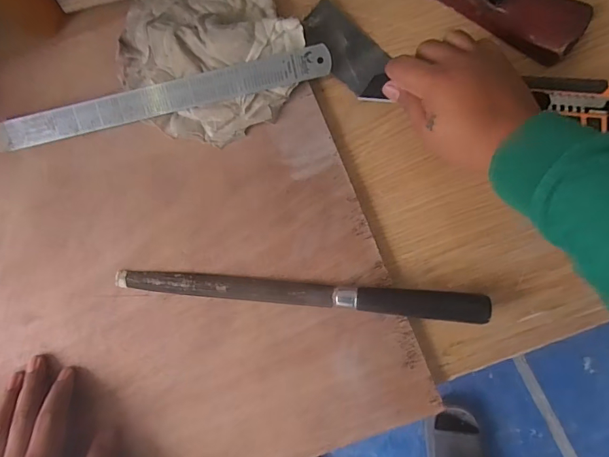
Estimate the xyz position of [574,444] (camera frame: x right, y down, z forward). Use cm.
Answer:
(57.6, 46.2, 93.8)

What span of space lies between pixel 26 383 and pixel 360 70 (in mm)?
420

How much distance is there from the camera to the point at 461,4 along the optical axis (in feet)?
1.34

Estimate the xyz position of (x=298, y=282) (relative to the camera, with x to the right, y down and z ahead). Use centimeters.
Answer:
(-0.5, 4.9, 39.2)

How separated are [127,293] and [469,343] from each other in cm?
31.4

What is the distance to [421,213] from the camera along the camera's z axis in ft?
1.33

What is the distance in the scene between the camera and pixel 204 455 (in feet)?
1.24

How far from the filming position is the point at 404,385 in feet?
1.23

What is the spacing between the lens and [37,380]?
38.3cm

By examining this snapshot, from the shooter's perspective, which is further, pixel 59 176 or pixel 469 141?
pixel 59 176

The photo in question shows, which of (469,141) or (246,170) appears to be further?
(246,170)

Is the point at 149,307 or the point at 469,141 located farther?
the point at 149,307

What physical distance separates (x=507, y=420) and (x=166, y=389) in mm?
833

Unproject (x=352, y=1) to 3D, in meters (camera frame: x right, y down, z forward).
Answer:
(0.048, -0.225, 0.433)

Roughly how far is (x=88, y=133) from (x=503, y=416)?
3.157 feet

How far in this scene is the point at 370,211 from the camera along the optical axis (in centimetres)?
41.0

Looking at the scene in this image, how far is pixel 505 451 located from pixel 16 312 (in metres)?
0.97

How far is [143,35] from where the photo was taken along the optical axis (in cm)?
41.4

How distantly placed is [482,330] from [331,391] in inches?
5.69

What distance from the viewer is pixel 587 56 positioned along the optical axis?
0.42m

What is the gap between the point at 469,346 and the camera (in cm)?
38.8
